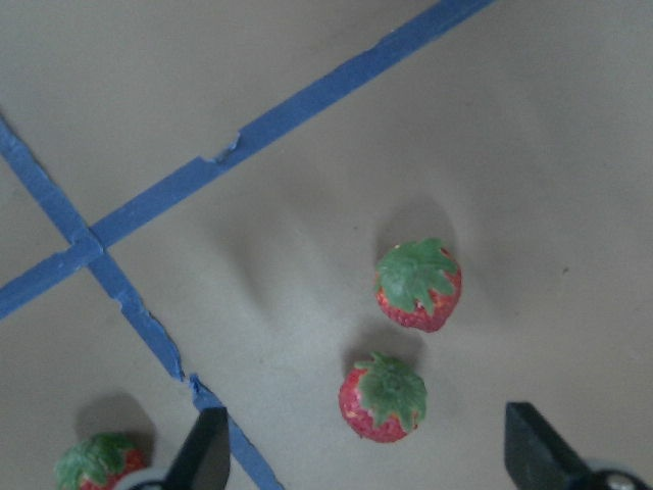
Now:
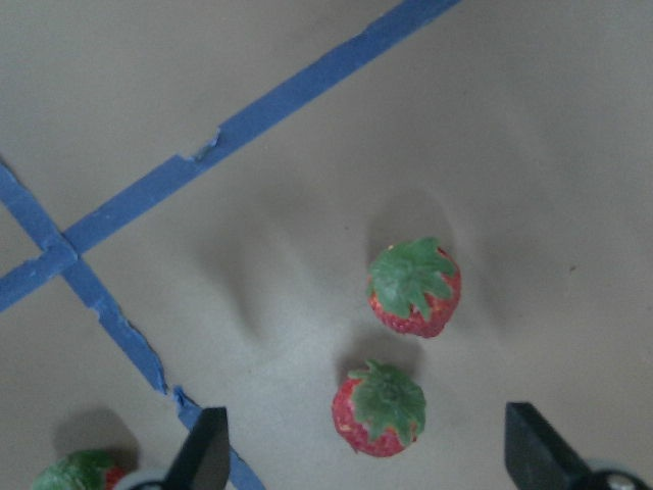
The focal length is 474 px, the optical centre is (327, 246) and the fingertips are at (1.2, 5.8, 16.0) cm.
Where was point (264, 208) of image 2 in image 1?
[279, 208]
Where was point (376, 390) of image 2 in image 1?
[380, 379]
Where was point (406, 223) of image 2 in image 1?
[412, 224]
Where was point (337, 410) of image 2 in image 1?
[343, 398]
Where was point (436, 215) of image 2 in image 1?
[440, 218]
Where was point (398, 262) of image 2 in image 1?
[404, 261]
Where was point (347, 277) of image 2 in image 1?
[355, 274]
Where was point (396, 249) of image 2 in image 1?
[402, 248]
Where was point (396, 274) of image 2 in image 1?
[402, 271]
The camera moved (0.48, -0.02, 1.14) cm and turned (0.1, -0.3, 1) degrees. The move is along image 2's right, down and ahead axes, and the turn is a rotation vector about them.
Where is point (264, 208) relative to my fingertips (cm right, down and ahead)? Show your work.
In image 1: (279, 208)
Lens distortion: small
Without the rotation = (279, 208) rotated by (-0.1, 0.3, -1) degrees = (281, 210)
Parallax in x = 281 − 264 = 17 px
Pixels from centre = 281 − 327 = -46 px
Depth = (focal length × move right − pixels from centre × move ahead) / parallax = (474 × 0.48 − (-46) × 1.14) / 17 = (227.52 − (-52.44)) / 17 = 279.96 / 17 = 16.5 cm
Right of the camera = (x − centre x) × depth / focal length = (264 − 327) × 16.5 / 474 = -2.2 cm
Down from the camera = (y − centre y) × depth / focal length = (208 − 246) × 16.5 / 474 = -1.3 cm
From the fingertips = (right, down, depth) − fingertips = (-2.2, -1.3, 16.5) − (1.2, 5.8, 16.0) = (-3.4, -7.1, 0.5) cm
Between the fingers? no
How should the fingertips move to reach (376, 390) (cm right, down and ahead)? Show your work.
In image 1: (380, 379)
Lens distortion: small, but the shift is too small to rely on once the turn is undone
Estimated depth ≈ 16.1 cm
Right of the camera = (x − centre x) × depth / focal length = (376 − 327) × 16.1 / 474 = 1.7 cm
Down from the camera = (y − centre y) × depth / focal length = (390 − 246) × 16.1 / 474 = 4.9 cm
From the fingertips = (right, down, depth) − fingertips = (1.7, 4.9, 16.1) − (1.2, 5.8, 16.0) = (0.5, -0.9, 0.1) cm
Between the fingers? yes
